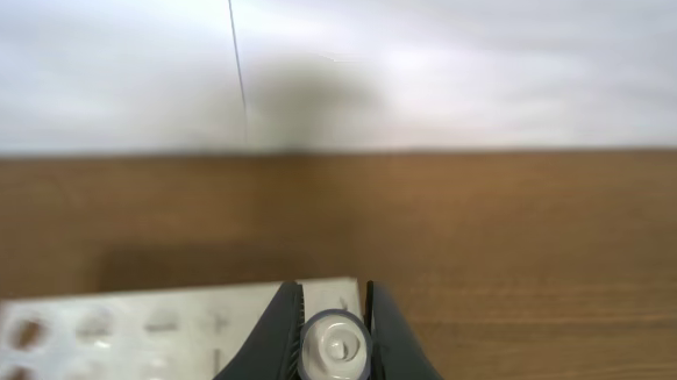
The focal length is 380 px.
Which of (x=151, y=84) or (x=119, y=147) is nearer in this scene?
(x=151, y=84)

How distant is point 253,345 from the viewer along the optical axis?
0.234ft

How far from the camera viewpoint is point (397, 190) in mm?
358

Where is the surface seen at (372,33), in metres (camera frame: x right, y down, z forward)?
(0.023, -0.106, 0.256)

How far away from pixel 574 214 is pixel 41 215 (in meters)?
0.476

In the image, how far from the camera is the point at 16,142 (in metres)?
0.317

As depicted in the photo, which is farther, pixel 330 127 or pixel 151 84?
pixel 330 127

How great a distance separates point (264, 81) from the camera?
0.285 m

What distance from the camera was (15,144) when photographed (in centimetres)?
32.0

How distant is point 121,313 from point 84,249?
13.8 centimetres

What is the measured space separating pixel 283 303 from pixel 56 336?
0.171 metres

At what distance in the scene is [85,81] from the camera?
0.877ft

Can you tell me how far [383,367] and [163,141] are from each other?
0.319 meters

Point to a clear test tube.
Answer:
(336, 350)

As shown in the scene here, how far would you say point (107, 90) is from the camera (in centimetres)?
27.6

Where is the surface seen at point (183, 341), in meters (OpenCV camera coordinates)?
(-0.079, 0.077, 0.192)

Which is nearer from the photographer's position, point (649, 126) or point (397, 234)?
point (397, 234)

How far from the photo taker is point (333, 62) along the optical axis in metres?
0.275
